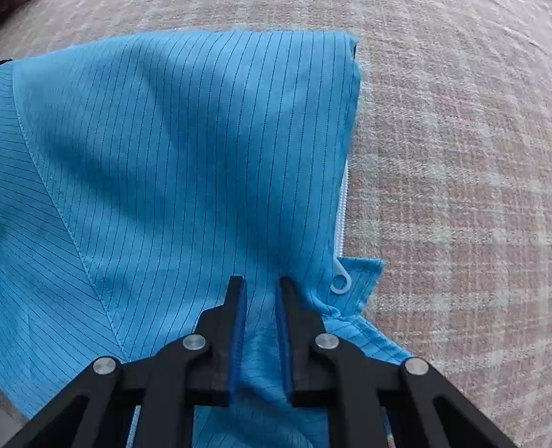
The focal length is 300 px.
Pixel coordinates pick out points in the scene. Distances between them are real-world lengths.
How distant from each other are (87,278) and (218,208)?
9.0 cm

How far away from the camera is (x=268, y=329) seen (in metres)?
0.124

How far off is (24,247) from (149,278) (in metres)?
0.109

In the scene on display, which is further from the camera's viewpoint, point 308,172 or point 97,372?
point 308,172

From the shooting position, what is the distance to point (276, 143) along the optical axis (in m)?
0.120

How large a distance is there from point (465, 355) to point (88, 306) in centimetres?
23.1

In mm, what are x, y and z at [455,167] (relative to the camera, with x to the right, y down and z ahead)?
(126, -38, 176)

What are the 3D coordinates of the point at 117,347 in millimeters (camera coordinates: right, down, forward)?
(-84, 68, 134)

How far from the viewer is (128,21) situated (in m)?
0.219

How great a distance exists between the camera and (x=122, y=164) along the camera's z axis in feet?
0.444

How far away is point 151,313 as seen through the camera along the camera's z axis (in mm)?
135

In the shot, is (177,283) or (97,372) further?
(177,283)

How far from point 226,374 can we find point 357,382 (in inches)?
1.30

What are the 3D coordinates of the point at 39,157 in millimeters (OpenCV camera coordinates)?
(-150, -41, 141)

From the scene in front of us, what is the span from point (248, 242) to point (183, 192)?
39mm

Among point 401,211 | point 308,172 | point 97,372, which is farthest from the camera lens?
point 401,211

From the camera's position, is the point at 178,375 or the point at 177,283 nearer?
the point at 178,375

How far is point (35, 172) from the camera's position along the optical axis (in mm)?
143

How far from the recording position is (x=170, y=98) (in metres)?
0.127

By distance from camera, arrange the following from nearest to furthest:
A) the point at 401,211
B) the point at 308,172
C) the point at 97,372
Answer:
the point at 97,372, the point at 308,172, the point at 401,211

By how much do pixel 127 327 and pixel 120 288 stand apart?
22 mm

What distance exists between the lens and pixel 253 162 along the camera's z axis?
0.403 ft

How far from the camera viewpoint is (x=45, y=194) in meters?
0.144
